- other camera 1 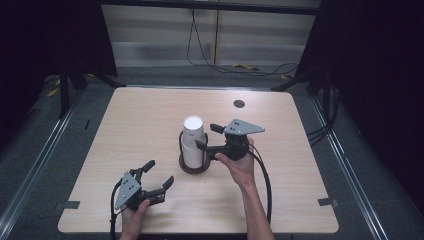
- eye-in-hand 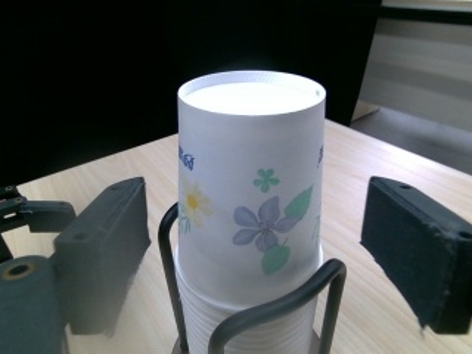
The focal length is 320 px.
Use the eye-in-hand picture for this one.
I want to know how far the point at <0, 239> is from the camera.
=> About 22.8cm from the camera.
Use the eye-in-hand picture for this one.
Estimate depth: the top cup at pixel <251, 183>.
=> Estimated at 10.6cm.
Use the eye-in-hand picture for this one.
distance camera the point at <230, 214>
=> Close to 11.3cm.
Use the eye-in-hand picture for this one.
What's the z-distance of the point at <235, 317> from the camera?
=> The camera is 11.6cm from the point at <235, 317>.
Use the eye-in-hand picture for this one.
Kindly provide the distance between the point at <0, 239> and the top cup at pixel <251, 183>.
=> Estimated: 21.9cm.
